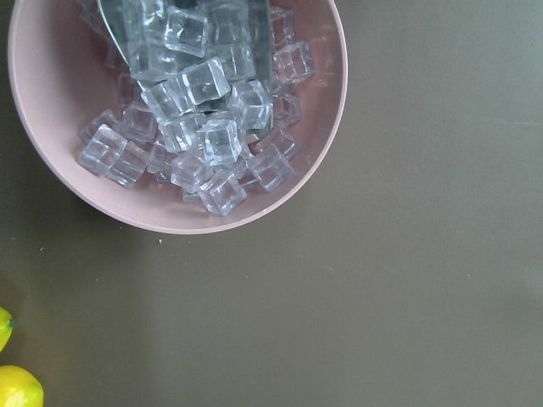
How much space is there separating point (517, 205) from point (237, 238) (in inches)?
10.99

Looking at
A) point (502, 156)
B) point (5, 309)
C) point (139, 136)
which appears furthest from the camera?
point (502, 156)

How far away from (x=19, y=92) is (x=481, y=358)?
47.0cm

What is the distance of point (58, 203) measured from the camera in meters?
0.331

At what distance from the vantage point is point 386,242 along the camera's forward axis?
377 millimetres

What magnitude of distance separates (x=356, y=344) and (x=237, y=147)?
0.804 ft

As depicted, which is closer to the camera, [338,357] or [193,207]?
[193,207]

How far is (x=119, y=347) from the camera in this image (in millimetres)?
358

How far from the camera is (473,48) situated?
0.356 metres

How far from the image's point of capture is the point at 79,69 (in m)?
0.275

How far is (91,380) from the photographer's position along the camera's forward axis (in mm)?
360

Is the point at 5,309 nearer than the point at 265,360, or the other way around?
the point at 5,309

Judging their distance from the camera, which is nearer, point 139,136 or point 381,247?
point 139,136

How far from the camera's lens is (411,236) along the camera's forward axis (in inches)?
14.92

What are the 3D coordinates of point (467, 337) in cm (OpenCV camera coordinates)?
(20.2, 14.1, 40.6)

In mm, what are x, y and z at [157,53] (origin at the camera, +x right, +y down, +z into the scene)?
(-70, -91, 240)

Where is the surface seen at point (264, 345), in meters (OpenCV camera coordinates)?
(-0.008, 0.138, 0.377)

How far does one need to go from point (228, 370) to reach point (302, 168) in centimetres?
22.4

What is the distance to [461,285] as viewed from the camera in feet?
1.296

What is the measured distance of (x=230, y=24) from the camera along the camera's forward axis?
0.243 meters

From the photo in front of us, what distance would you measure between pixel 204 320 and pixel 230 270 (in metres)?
0.053

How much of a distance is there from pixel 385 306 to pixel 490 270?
0.377 ft

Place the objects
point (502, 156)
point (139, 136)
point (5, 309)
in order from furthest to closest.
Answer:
point (502, 156) → point (5, 309) → point (139, 136)
